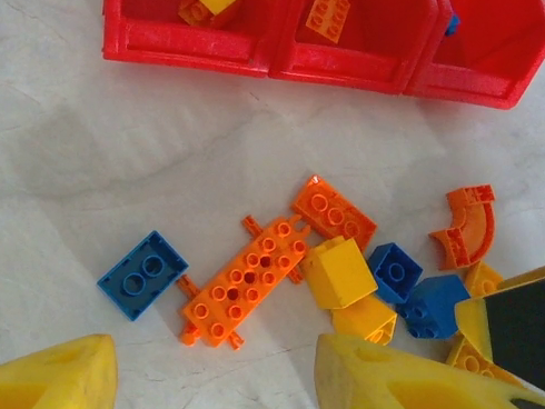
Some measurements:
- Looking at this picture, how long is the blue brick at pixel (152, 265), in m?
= 0.047
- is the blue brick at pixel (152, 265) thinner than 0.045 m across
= Yes
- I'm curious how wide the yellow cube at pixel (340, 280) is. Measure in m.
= 0.041
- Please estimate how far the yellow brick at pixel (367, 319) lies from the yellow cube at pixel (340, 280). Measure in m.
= 0.034
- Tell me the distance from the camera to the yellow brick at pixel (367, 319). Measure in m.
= 0.295
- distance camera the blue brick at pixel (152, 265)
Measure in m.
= 0.274
